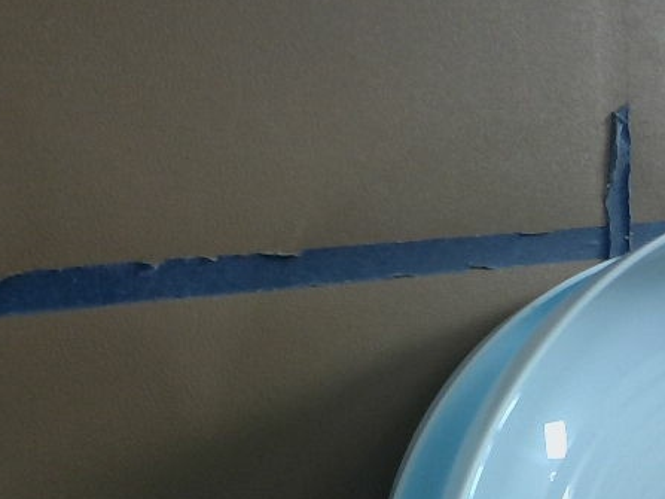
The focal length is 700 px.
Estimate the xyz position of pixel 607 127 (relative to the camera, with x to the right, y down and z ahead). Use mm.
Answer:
(81, -36, 202)

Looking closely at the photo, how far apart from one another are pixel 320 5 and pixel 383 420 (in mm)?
108

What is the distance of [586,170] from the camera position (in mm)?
200

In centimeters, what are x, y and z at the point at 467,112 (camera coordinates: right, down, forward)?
(3.7, -3.7, 19.0)

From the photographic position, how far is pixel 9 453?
16.2 cm

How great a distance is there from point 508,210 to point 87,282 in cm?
11.1

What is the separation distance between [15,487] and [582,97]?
178mm

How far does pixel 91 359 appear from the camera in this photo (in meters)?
0.166

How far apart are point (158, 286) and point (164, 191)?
0.074 ft

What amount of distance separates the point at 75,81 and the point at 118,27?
16 millimetres

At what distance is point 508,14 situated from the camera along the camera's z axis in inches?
7.57

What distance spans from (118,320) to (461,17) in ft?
0.387

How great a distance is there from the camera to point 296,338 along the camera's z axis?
0.179m

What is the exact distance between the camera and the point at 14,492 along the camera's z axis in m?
0.163

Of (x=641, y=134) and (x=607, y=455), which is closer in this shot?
(x=607, y=455)

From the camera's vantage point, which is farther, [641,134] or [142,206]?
[641,134]

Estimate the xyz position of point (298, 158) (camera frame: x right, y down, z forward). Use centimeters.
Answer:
(-0.8, -2.3, 17.8)

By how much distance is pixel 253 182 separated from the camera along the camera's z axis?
6.90 inches

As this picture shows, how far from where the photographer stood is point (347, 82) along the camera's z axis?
0.181 m

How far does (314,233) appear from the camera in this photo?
180 millimetres

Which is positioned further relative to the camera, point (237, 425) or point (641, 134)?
point (641, 134)
